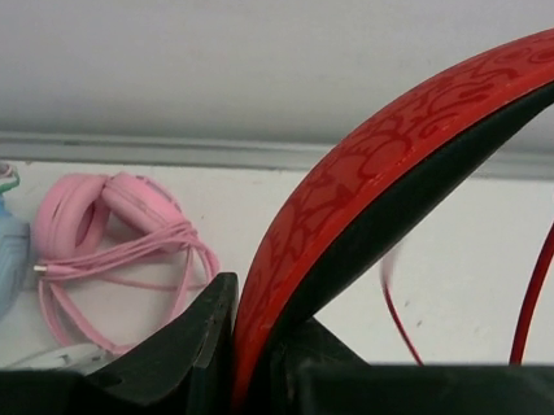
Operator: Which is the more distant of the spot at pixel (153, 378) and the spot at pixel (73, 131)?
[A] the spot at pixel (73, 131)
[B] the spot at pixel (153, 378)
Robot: A
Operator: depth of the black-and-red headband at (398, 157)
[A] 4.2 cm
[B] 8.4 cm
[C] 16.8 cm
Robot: B
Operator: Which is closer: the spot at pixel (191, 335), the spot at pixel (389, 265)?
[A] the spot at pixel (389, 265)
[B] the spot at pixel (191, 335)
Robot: B
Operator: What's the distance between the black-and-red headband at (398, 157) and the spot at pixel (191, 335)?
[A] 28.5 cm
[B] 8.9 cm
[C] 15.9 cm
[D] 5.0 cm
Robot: D
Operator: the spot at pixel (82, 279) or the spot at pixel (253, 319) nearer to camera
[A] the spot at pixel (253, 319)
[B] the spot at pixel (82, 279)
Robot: A
